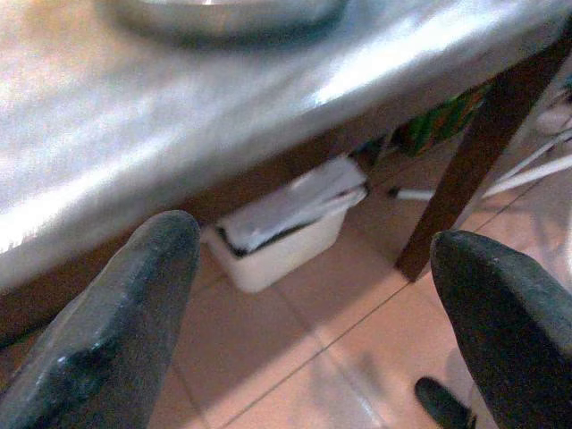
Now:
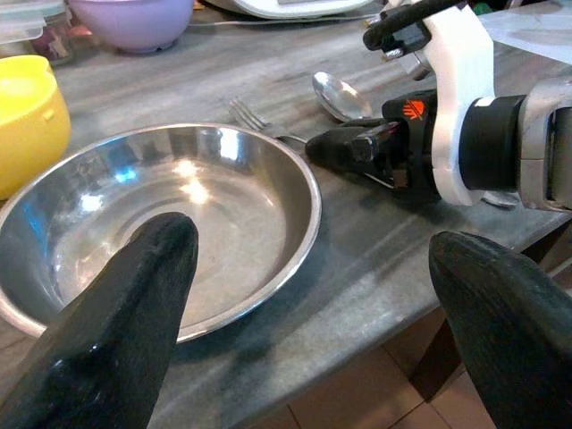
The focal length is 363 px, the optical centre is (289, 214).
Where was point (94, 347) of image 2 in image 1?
on the gripper
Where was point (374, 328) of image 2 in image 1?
[432, 47]
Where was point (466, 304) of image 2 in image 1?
on the gripper
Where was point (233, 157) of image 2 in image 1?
out of view
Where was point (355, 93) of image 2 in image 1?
out of view
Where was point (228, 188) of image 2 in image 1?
out of view
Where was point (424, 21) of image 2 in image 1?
out of view
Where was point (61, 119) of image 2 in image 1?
out of view
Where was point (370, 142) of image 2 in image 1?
out of view
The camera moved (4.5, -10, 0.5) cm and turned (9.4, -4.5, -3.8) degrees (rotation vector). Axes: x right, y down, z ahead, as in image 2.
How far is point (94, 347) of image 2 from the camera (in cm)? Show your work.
In image 1: it moves with the camera, so can't triangulate
Depth by eye ≈ 5.5 cm
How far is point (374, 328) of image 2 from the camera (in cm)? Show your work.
In image 1: (432, 47)
Lens distortion: small
Corrected for the turn = (432, 47) rotated by (-9.4, 4.5, 3.8) degrees = (465, 121)
Parallax in y = 121 − 328 = -207 px
Pixels from centre = 121 − 214 = -93 px
Depth = (focal length × move down − pixels from centre × move ahead) ÷ parallax = (363 × (-10) − (-93) × 0.5) ÷ (-207) = (-3630 − (-46.5)) ÷ (-207) = -3583.5 ÷ (-207) = 17.3 cm
